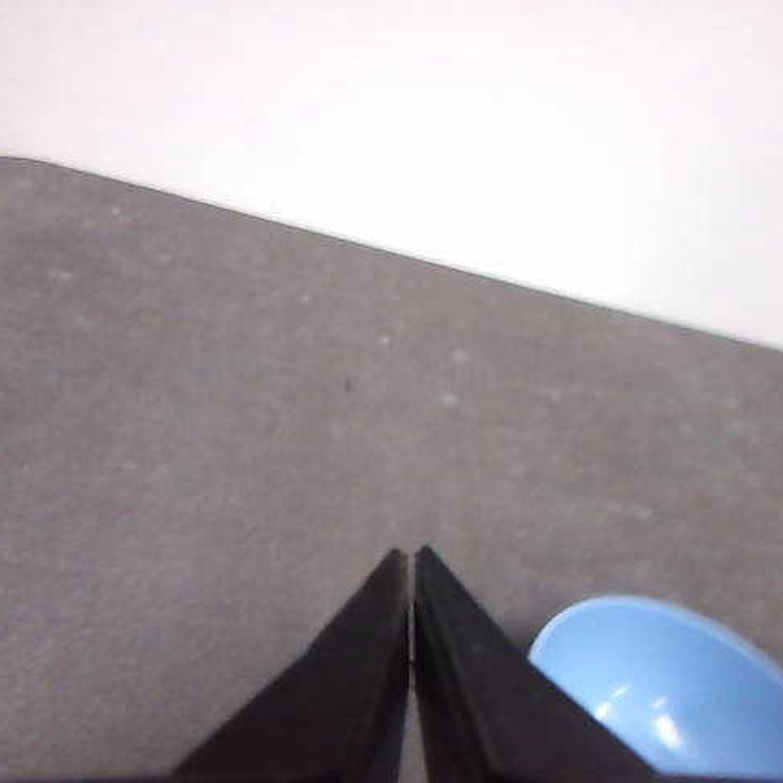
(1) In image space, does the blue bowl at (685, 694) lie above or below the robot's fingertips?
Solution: below
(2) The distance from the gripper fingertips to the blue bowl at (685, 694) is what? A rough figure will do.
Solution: 26 centimetres
